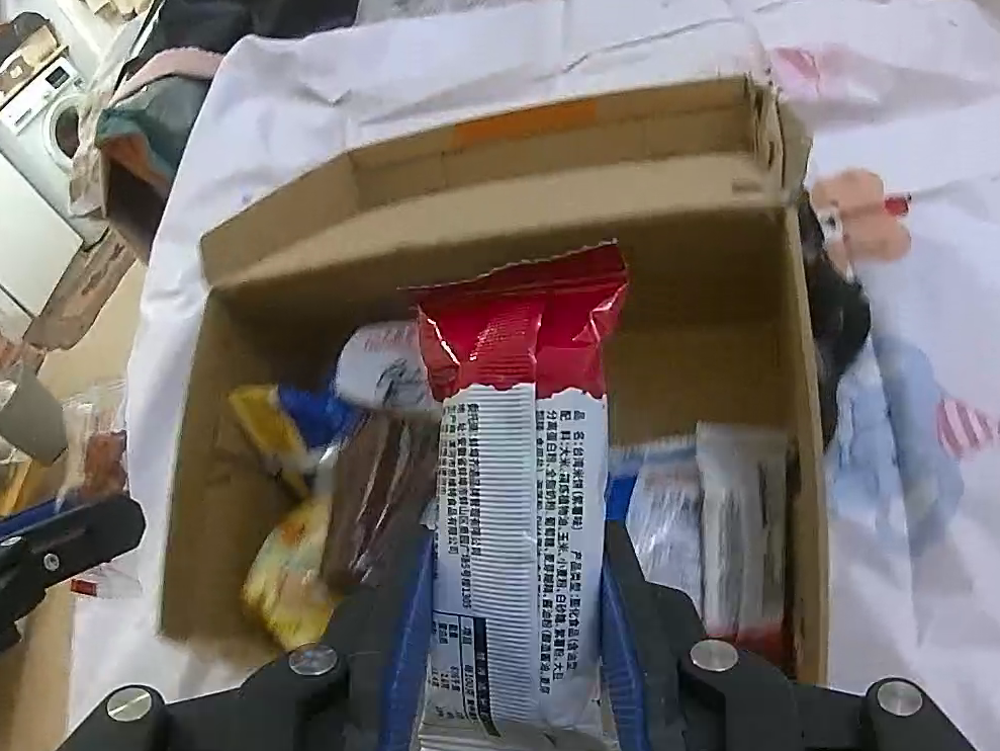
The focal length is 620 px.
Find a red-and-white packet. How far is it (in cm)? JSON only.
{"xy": [513, 343], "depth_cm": 12.0}
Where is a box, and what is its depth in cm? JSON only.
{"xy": [338, 265], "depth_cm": 27.0}
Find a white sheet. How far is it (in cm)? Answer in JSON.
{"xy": [950, 64], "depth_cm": 38.0}
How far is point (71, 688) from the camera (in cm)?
35.6
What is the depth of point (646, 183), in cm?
26.7
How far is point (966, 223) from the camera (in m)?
0.306
